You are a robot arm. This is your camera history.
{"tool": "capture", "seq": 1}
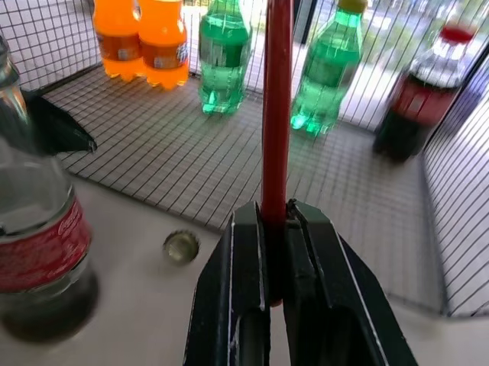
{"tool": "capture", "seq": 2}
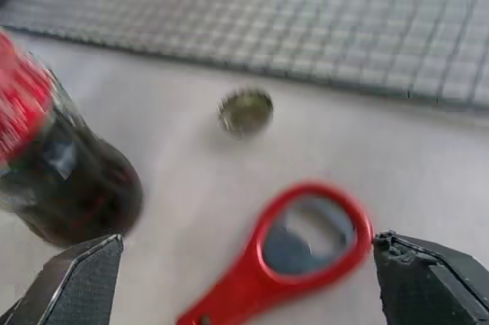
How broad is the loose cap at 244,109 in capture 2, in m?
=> 0.029 m
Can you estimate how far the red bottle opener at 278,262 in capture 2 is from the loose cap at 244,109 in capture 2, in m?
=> 0.086 m
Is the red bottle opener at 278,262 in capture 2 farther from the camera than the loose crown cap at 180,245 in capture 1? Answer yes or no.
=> No
